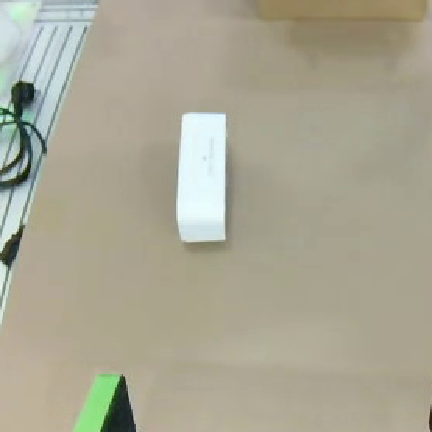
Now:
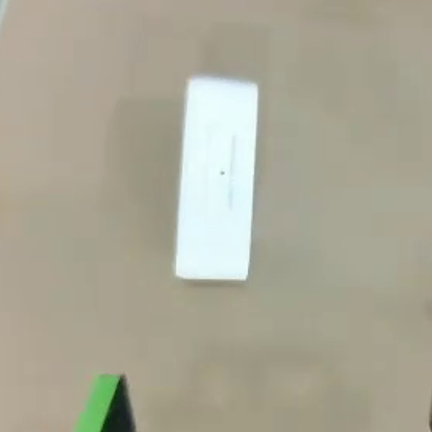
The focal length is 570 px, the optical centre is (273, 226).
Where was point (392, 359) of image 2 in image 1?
[342, 294]
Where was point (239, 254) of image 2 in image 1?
[217, 205]
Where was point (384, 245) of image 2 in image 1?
[326, 218]
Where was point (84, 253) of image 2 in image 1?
[117, 237]
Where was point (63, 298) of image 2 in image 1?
[100, 267]
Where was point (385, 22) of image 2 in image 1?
[315, 86]
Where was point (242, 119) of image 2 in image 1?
[216, 129]
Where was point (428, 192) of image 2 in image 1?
[354, 183]
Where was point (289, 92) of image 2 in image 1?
[252, 133]
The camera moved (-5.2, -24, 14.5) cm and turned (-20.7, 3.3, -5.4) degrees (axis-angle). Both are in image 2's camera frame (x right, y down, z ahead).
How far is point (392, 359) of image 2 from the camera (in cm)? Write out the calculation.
Match in image 1: (342, 294)
Lens distortion: too large to triangulate
Depth ~ 43.0 cm
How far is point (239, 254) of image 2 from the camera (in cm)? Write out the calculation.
Match in image 1: (217, 205)
Lens distortion: small
Corrected for the turn = (217, 205) rotated by (20.7, -3.3, 5.4) degrees = (190, -22)
Parallax in y = -22 - 254 = -276 px
Pixels from centre = -22 - 226 = -248 px
Depth = (focal length * move down - pixels from centre * move ahead) / parallax = (570 * (-24) - (-248) * 14.5) / (-276) = (-13680 - (-3596)) / (-276) = -10084 / (-276) = 36.5 cm
